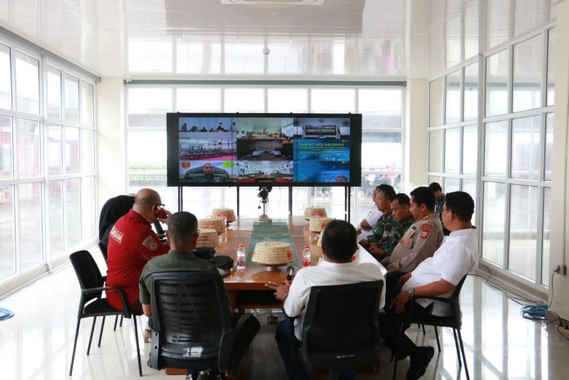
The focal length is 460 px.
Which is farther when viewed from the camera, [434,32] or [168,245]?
[434,32]

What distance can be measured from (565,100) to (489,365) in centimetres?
264

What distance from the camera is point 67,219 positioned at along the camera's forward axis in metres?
7.77

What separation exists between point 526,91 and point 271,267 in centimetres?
442

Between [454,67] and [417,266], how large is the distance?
5.35m

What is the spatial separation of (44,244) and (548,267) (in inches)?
255

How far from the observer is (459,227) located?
9.84 feet

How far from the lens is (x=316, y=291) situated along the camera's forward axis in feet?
7.07

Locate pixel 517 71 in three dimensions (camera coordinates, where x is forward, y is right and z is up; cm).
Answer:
(591, 298, 151)

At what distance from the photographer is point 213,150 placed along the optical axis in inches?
281

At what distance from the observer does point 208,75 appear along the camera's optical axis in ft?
28.9

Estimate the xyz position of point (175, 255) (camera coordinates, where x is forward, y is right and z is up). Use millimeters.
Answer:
(2449, -579, -349)

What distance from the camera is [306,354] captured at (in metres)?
2.27

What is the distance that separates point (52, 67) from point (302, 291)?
647 centimetres

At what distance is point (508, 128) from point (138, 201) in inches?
195

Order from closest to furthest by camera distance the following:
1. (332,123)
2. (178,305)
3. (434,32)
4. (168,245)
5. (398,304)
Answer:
(178,305), (398,304), (168,245), (434,32), (332,123)

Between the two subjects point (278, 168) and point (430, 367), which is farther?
point (278, 168)

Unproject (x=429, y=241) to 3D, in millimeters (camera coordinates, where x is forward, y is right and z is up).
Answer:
(3473, 1092, -384)

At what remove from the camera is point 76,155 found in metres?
8.15

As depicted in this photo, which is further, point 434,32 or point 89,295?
point 434,32

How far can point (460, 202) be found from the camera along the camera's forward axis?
3.00 m

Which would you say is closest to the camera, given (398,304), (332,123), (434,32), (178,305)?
(178,305)

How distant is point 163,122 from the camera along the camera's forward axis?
9.32 m
